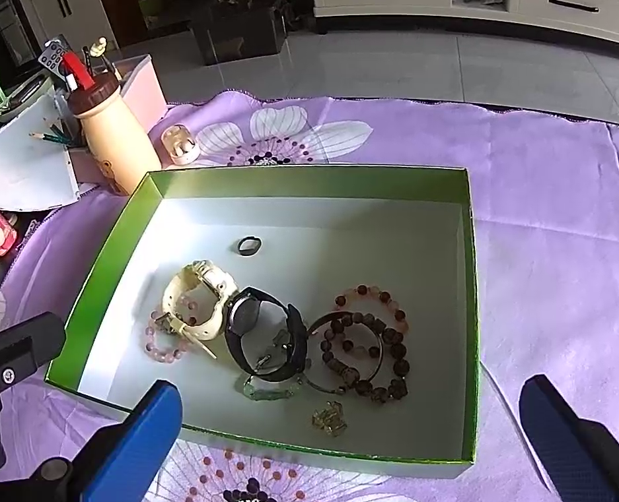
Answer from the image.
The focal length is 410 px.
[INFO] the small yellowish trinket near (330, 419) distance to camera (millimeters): 251
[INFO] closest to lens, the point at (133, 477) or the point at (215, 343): point at (133, 477)
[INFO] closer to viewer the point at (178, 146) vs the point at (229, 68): point at (178, 146)
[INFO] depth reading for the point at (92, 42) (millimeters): 2240
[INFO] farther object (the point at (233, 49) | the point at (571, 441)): point at (233, 49)
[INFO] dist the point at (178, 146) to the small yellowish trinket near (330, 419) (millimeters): 371
